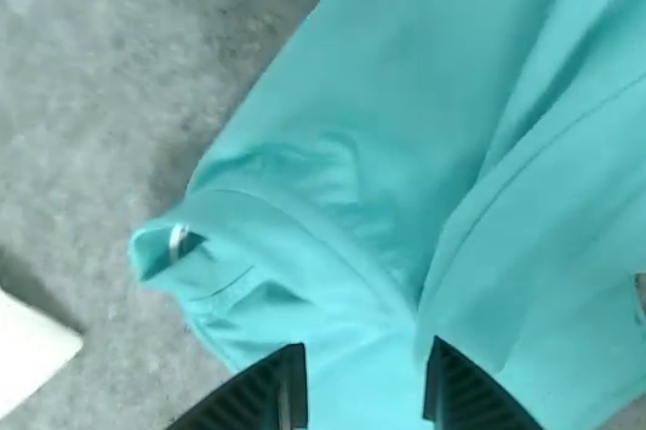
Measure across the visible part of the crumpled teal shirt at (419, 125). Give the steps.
Actual size ≈ 15.3 cm
Edges: (298, 29), (638, 300)
Size in the image = √((638 - 298)² + (300 - 29)²) = 435 px
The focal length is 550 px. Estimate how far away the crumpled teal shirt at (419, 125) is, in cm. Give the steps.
Distance from the camera = focal length · actual size / size in the image = 550 · 15.3 / 435 = 19.3 cm
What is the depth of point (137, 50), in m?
0.186
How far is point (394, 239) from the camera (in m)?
0.197
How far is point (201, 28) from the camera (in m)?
0.182
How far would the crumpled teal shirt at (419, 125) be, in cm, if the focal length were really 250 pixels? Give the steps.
Distance from the camera = focal length · actual size / size in the image = 250 · 15.3 / 435 = 8.8 cm
